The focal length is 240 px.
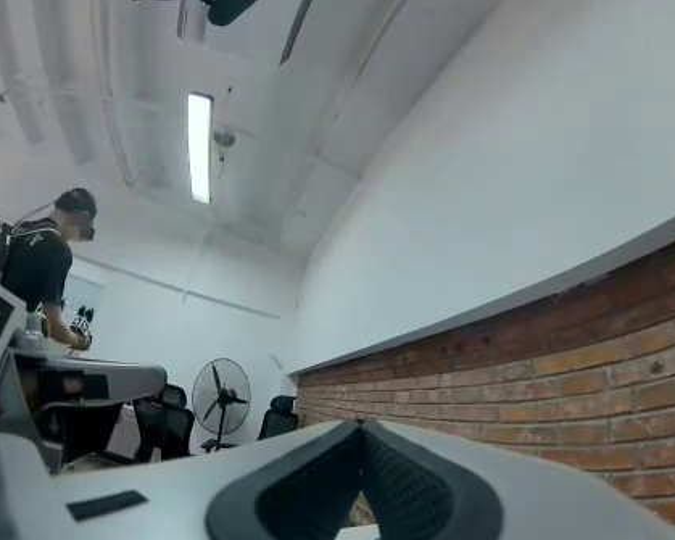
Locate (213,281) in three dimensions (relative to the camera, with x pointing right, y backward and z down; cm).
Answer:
(-162.5, -304.7, 12.0)

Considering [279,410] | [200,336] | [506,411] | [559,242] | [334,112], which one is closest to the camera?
[559,242]

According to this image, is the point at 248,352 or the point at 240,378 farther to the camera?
the point at 248,352

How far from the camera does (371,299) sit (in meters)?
1.25

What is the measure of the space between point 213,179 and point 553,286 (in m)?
3.19

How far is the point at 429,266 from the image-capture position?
2.855 ft

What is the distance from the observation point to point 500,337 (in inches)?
24.68

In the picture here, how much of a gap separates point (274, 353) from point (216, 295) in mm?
1052

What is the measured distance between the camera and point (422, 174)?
1152 mm

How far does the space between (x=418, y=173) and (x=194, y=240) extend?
10.165 feet

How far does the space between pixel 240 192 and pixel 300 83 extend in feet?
4.93

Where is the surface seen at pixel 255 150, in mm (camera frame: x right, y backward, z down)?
(-818, -2302, -1187)

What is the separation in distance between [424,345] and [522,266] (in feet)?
1.83

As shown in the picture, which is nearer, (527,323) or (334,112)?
(527,323)

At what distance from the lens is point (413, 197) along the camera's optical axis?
3.869 feet

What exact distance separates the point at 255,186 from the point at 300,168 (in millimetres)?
636

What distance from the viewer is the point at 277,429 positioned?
6.109 ft

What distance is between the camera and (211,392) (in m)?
2.23

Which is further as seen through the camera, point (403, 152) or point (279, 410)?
point (279, 410)

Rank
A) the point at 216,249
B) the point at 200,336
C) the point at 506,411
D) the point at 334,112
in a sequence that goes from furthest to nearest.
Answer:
the point at 216,249 > the point at 200,336 > the point at 334,112 > the point at 506,411

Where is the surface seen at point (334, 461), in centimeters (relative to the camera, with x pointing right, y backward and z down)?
(-0.3, -7.5, 7.2)

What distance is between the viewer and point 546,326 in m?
0.50

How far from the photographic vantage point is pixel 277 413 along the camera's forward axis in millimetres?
2012
